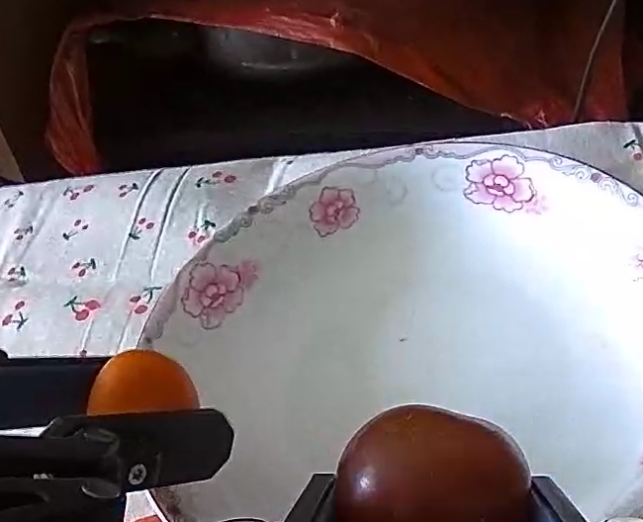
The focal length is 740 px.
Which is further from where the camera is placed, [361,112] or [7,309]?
[361,112]

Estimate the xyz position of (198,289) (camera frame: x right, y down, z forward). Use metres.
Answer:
(-0.043, 0.009, 0.254)

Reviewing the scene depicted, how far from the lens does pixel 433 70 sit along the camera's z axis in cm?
36.2

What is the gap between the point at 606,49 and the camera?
1.309 ft

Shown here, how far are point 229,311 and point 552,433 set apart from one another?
0.388 feet

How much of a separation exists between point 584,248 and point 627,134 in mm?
79

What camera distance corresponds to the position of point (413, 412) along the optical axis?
0.446ft

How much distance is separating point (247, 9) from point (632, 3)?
0.795 feet

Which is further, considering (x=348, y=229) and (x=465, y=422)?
(x=348, y=229)

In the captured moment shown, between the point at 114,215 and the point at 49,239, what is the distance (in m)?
0.036

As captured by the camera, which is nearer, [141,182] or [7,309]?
[7,309]

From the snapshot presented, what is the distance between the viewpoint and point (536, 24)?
422 mm

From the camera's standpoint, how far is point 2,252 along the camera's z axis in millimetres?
345

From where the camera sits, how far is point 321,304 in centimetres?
26.3

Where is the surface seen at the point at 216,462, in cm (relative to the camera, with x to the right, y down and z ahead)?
(-2.7, 4.9, 17.5)

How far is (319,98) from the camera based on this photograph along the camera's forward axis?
16.99 inches

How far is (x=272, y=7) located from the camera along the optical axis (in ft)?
1.237

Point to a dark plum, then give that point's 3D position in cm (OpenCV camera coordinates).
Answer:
[432,499], at (1.9, 4.1, 12.1)
